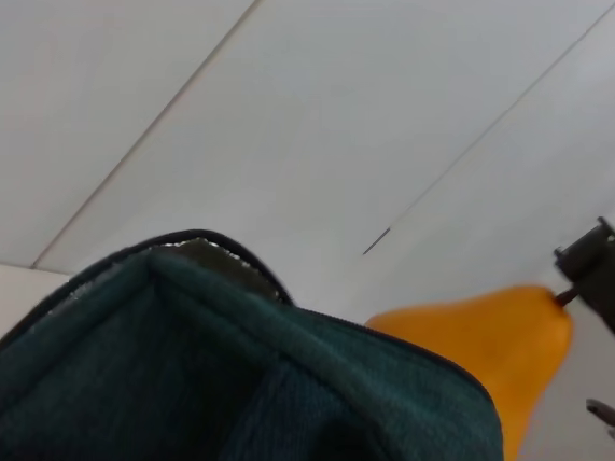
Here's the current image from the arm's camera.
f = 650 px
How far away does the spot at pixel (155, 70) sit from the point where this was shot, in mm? 394 mm.
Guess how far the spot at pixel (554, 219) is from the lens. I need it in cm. 102.5 cm.
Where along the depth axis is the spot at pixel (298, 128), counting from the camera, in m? 0.509 m.
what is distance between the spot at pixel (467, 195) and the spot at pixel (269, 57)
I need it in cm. 40.9 cm.
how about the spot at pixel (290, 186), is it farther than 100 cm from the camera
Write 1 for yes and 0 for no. 0
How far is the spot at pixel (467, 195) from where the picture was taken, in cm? 77.7 cm.
